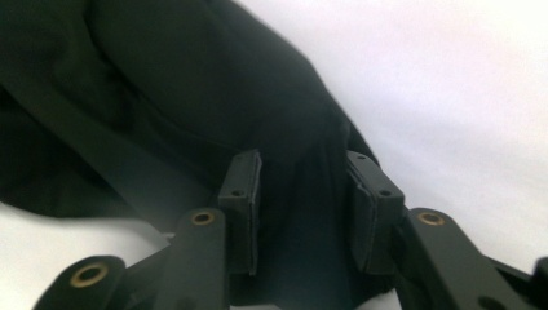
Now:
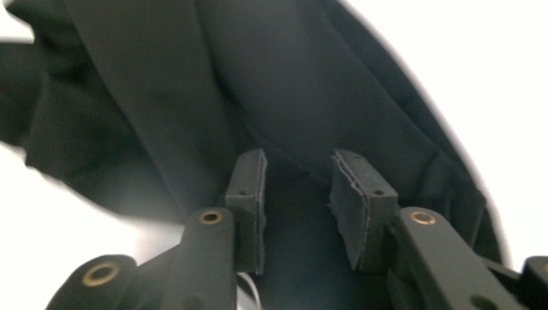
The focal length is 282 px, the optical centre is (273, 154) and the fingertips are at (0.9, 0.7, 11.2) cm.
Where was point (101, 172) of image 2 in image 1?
[37, 185]
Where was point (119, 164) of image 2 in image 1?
[53, 177]
